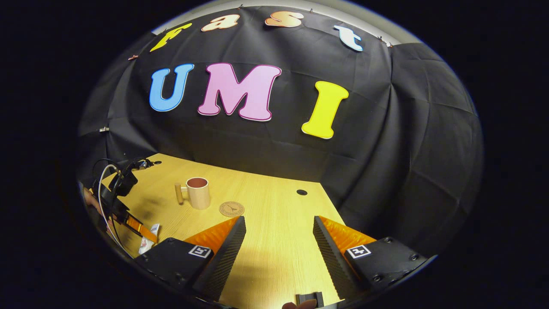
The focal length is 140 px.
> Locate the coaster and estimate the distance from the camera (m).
column 231, row 209, 0.43 m
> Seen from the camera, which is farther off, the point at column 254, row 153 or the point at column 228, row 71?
the point at column 254, row 153
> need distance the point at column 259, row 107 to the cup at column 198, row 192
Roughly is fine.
around 0.47 m
